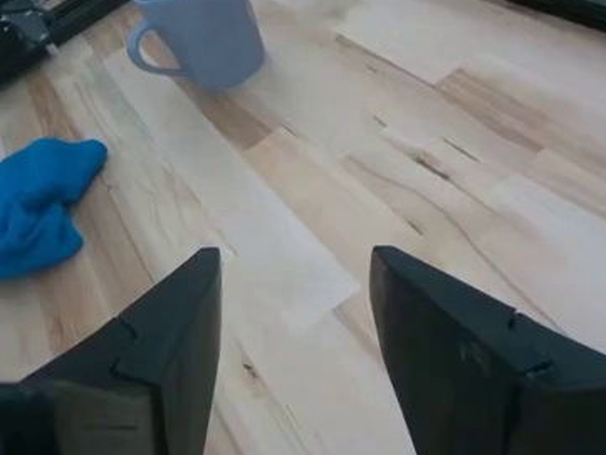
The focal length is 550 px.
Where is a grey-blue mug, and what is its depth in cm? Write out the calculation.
Location: (214, 2)
Edges: (128, 40), (250, 3)
Apparent size = √((250 − 128)² + (40 − 3)²) = 127 px
Actual size ≈ 10.1 cm
Depth = focal length × actual size / apparent size = 550 × 10.1 / 127 = 43.7 cm
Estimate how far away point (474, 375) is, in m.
0.067
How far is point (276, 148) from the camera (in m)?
0.393
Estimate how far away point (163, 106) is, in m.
0.488
